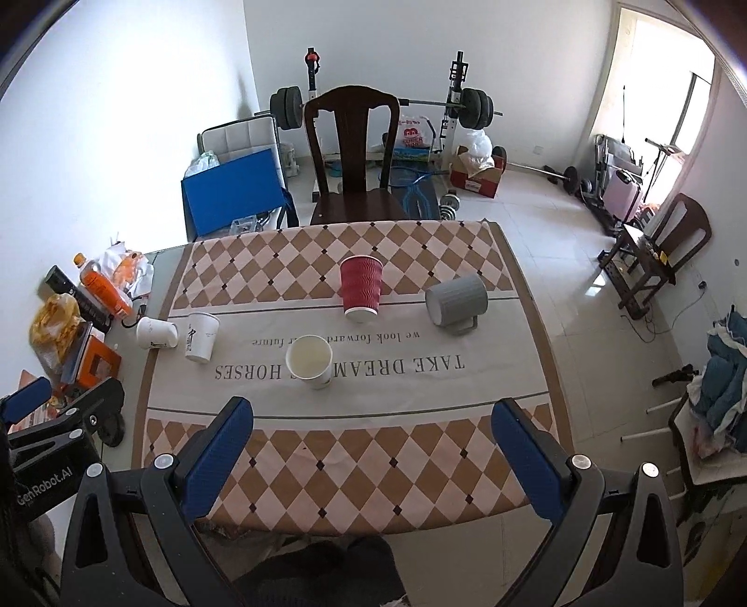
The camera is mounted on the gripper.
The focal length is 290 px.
1. What are the camera-frame x, y, z coordinates of the grey mug, in m? The axes are x right, y up, z backward.
(0.154, 0.030, -0.508)
